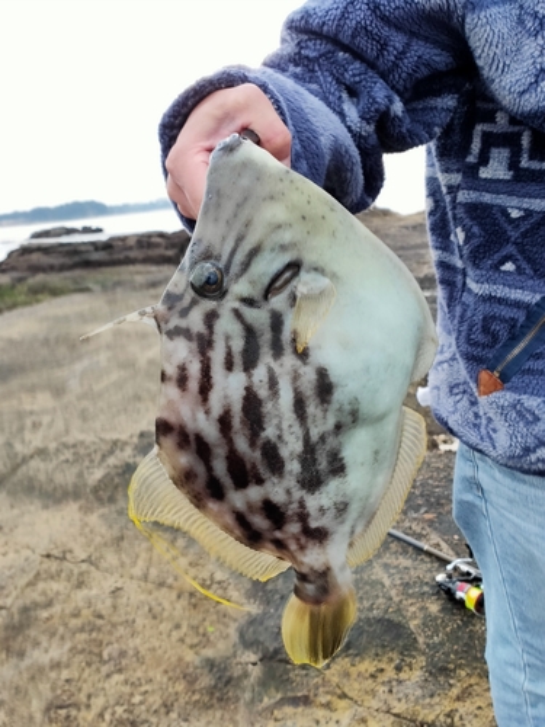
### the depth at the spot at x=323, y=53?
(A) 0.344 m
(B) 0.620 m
B

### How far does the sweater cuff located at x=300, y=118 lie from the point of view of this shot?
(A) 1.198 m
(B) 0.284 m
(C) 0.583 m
C

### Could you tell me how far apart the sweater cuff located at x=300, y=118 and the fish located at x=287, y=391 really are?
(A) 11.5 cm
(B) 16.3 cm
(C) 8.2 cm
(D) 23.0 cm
B

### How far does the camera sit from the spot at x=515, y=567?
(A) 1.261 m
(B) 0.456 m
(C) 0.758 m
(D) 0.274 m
C

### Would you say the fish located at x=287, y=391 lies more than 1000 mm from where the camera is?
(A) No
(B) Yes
A

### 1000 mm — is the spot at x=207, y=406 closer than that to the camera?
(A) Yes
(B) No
A

